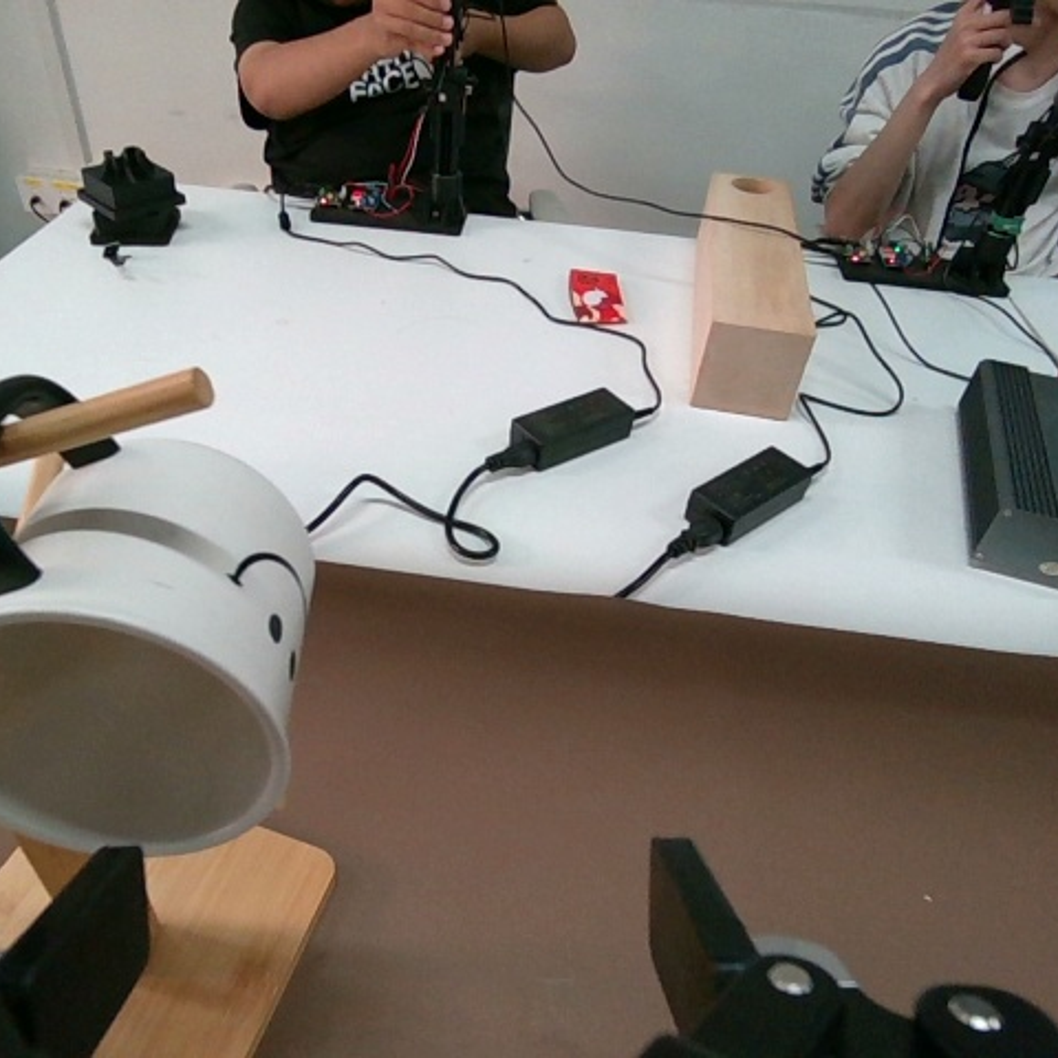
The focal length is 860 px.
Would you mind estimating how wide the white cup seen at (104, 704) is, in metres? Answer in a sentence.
The width across the white cup seen at (104, 704) works out to 0.079 metres.
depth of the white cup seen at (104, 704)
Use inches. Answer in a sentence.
In camera coordinates, the white cup seen at (104, 704) has a depth of 9.4 inches.
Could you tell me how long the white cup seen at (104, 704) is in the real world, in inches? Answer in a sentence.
In the real world, the longest dimension of the white cup seen at (104, 704) is about 4.7 inches.
